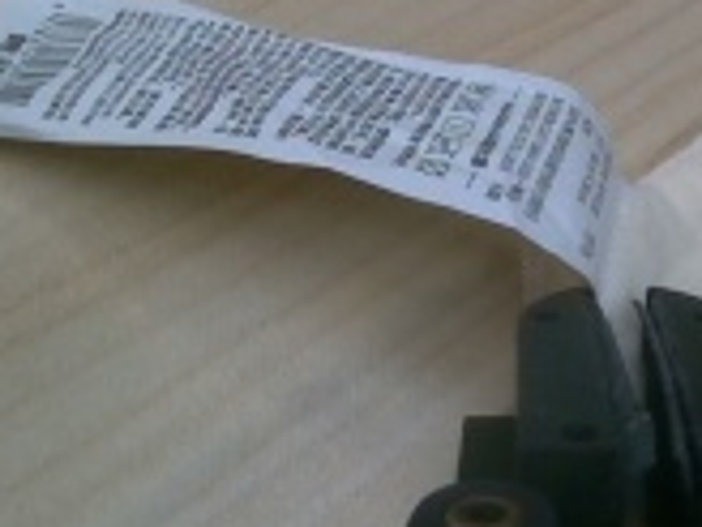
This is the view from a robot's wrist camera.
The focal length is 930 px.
Q1. Estimate, in the real 3D scene, the distance from the white printed care label at x=288, y=109 to the spot at x=644, y=357. Reply in plain English.
A1. Close to 5.0cm.

Q2. Range to the spot at x=644, y=357? Reply in plain English.
A2. It's about 9.3cm away.

Q3. Is the distance from the camera to the spot at x=425, y=104 smaller than the distance from the camera to the spot at x=365, y=186?
A3. yes

Q4. depth of the white printed care label at x=288, y=109
Reply in plain English.
A4. It's roughly 11.1cm from the lens.

Q5. Please verify whether the lens is less than 7cm from the spot at x=365, y=289.
A5. no

